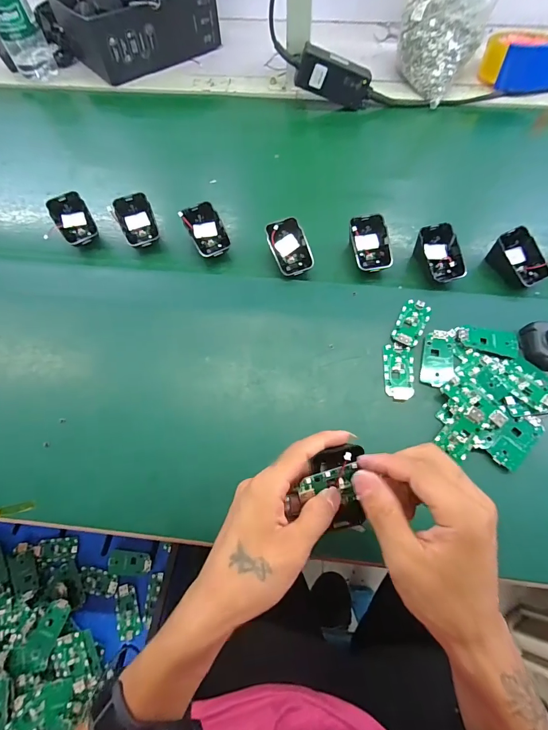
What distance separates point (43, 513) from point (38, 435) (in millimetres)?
77

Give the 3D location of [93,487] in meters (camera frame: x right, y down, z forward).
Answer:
(-0.176, 0.119, 0.349)

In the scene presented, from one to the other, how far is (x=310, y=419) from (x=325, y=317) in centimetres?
12.1

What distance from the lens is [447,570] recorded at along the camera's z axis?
211 mm

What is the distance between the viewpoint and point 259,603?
22.3 cm

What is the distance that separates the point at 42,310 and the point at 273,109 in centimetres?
54.2

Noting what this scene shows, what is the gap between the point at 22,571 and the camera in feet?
1.687

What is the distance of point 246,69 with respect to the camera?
0.694 meters

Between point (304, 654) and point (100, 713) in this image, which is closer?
point (100, 713)

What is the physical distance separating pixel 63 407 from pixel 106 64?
1.982ft

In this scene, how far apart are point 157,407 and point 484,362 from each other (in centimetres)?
34.9

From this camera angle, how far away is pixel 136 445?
1.200 feet

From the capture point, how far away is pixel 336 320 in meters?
0.413

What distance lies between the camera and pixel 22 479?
35.0 centimetres

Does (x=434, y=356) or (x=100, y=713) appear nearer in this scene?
(x=100, y=713)

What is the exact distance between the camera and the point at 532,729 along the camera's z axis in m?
0.219

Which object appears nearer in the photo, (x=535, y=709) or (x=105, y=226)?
(x=535, y=709)

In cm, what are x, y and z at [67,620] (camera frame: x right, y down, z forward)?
(-27.4, 34.0, 47.7)

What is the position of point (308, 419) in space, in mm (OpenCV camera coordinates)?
(36, 56, 370)

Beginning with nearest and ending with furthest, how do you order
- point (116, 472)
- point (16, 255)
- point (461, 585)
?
point (461, 585) < point (116, 472) < point (16, 255)

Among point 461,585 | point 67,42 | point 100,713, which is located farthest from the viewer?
point 67,42

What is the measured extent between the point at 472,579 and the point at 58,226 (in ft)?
1.829

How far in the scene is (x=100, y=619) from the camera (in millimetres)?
487
